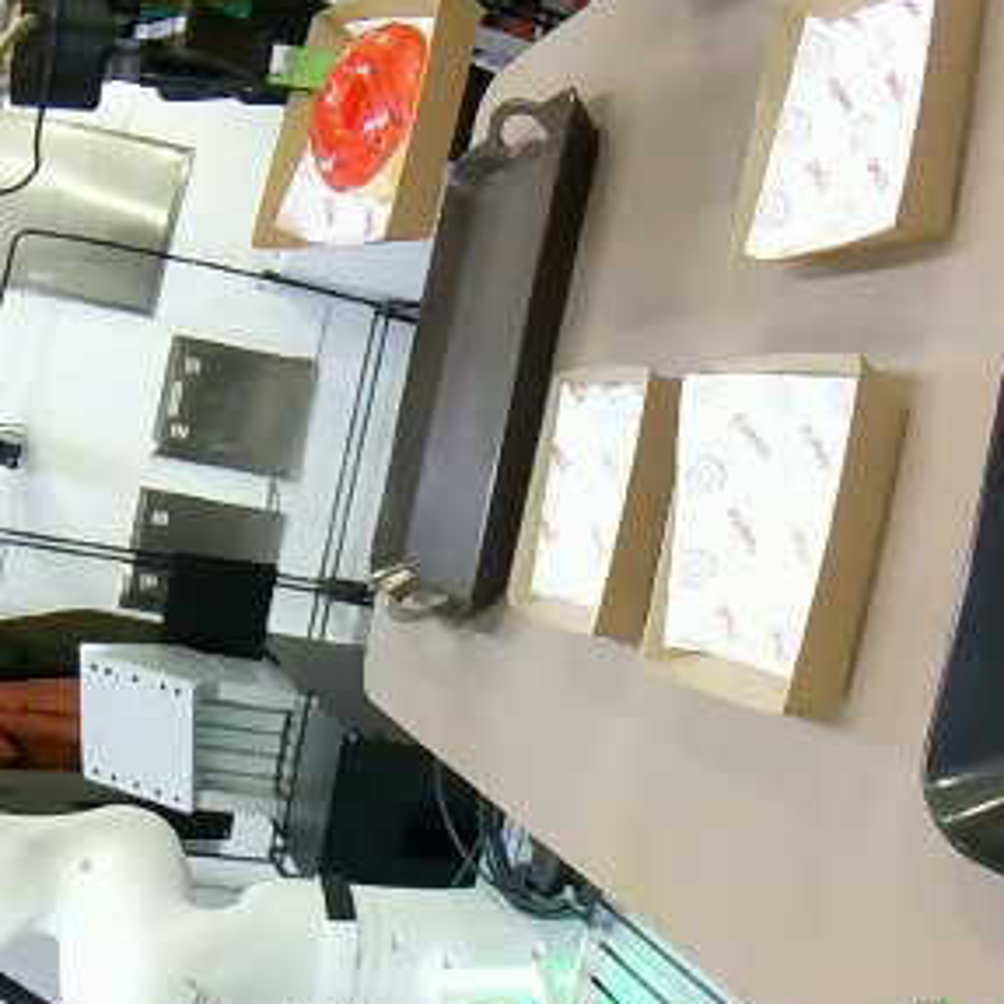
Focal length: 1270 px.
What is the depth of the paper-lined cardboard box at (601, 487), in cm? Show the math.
Real size ≈ 15.0 cm
Opposite edges: (572, 632), (625, 368)
Apparent size = √((625 − 572)² + (632 − 368)²) = 269 px
Distance = focal length × real size ÷ apparent size = 1270 × 15.0 ÷ 269 = 70.8 cm
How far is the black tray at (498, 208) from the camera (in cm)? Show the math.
Real size ≈ 40.1 cm
Opposite edges: (431, 610), (533, 106)
Apparent size = √((533 − 431)² + (610 − 106)²) = 514 px
Distance = focal length × real size ÷ apparent size = 1270 × 40.1 ÷ 514 = 99.1 cm
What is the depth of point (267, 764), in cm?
209.7
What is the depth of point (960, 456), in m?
0.450
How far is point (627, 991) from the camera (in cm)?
91.5
